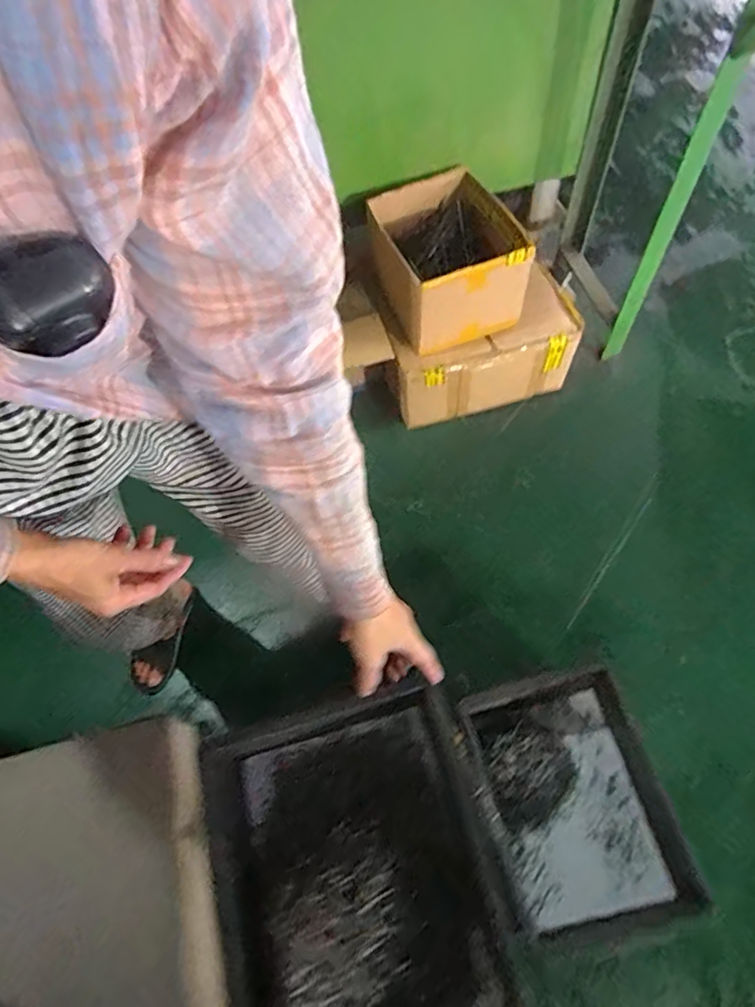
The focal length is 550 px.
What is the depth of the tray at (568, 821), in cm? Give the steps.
Endpoints: (531, 677), (622, 937)
Real size ≈ 43.5 cm
Size in pixels = sqrt((622 - 531)^2 + (937 - 677)^2) = 275 px
Depth = focal length * real size / size in pixels = 550 * 43.5 / 275 = 87.0 cm
